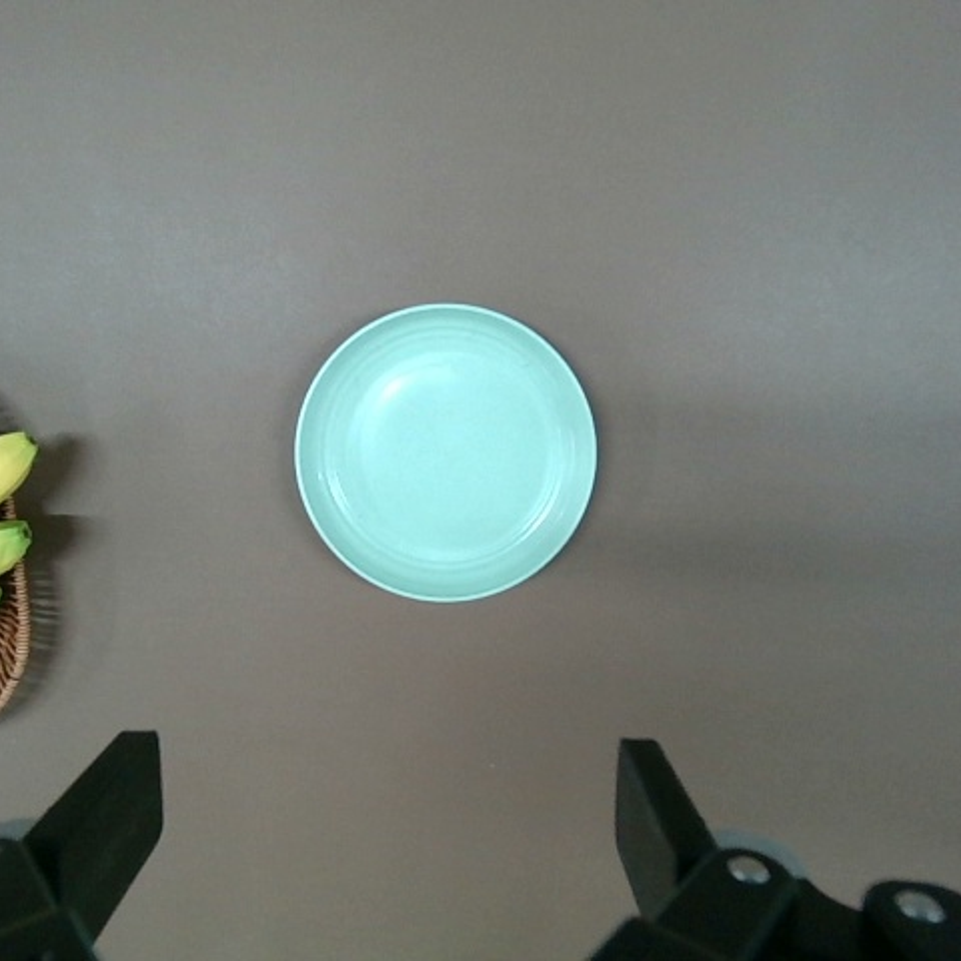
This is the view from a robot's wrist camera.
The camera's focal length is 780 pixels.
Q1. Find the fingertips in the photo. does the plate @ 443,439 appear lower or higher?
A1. Higher

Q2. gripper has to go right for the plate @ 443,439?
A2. Yep

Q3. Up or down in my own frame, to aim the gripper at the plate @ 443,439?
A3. Up

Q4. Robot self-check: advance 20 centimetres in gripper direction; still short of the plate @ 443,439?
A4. Yep

